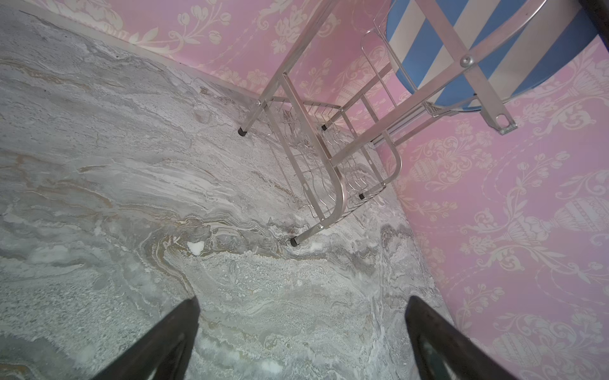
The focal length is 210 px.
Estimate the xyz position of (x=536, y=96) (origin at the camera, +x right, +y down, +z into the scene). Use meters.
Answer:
(0.667, -0.240, 0.607)

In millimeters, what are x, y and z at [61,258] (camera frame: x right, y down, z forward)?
(-232, 65, 205)

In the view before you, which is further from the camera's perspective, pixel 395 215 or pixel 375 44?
pixel 395 215

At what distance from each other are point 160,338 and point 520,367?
96.4 cm

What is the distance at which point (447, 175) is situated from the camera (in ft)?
2.474

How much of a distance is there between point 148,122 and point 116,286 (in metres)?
0.214

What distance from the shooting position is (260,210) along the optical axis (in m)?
0.381

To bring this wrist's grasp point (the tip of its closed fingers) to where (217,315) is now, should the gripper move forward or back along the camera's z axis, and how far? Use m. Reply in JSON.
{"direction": "forward", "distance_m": 0.175}

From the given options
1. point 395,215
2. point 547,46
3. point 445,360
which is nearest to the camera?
point 445,360

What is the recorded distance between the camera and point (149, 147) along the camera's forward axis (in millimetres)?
304

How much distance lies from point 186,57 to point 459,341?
53.3 centimetres

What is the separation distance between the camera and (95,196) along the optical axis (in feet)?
0.793

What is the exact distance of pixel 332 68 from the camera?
552 millimetres

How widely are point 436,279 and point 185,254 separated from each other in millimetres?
835

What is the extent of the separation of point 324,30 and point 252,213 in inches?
15.35

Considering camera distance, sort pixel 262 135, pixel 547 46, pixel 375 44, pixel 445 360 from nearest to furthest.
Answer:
1. pixel 445 360
2. pixel 547 46
3. pixel 262 135
4. pixel 375 44

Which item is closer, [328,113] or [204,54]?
[204,54]

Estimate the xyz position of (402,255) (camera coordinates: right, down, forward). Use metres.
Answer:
(0.301, 0.194, 0.644)

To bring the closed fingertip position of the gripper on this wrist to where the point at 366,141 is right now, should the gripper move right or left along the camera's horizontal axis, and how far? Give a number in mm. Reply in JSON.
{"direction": "right", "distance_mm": 82}

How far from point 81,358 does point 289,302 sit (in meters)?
0.232

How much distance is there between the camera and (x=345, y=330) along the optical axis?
1.260ft

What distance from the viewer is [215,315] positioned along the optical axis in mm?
267

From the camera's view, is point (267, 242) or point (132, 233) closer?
point (132, 233)

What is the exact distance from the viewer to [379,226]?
0.632 m

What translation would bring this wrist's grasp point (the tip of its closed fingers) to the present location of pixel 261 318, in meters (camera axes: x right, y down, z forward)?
(-0.057, 0.123, 0.206)

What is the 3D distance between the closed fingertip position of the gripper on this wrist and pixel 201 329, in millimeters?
224

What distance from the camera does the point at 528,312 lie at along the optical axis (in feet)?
1.975
